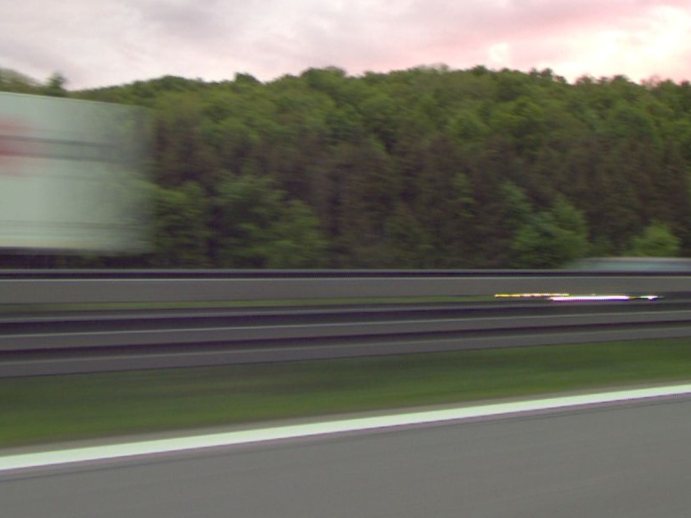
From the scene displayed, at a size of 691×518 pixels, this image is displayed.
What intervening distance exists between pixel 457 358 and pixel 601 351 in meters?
2.39

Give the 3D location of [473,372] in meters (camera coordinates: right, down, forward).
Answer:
(1.34, 1.16, 9.67)

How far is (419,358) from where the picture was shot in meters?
9.51

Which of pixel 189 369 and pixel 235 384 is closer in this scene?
pixel 189 369

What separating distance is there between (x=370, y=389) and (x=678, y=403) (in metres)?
3.03

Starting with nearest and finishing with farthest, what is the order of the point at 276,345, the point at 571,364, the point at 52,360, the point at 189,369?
the point at 52,360 → the point at 189,369 → the point at 276,345 → the point at 571,364

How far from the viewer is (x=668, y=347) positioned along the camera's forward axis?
1360 centimetres

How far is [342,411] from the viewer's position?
25.6ft

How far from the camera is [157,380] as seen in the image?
27.9 ft

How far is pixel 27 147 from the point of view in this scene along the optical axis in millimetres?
14804

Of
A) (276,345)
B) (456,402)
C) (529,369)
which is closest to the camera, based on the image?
(276,345)

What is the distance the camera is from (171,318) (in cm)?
935

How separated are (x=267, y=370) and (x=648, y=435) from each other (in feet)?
12.5

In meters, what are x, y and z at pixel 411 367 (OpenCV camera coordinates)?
(0.65, 1.07, 9.27)

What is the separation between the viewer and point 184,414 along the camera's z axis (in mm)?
7079

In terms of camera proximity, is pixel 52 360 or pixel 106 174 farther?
pixel 106 174

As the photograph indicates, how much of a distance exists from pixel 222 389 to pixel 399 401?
165cm

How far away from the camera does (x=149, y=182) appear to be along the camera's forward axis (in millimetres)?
16244

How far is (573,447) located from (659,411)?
6.84 feet

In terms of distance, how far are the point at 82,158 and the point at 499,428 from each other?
34.3 feet

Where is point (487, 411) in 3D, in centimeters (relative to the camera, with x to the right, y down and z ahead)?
(126, 133, 823)

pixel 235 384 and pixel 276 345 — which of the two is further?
pixel 235 384

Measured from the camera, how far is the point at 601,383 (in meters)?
9.97
